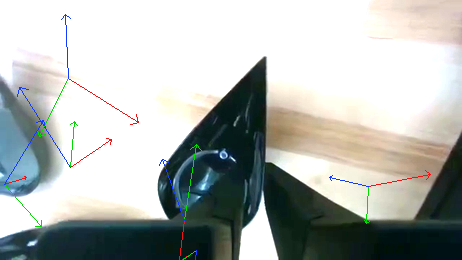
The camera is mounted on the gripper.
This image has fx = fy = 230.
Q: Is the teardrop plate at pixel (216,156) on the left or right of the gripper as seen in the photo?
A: left
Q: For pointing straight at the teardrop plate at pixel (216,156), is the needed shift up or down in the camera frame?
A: up
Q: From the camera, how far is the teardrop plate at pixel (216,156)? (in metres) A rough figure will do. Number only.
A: 0.10
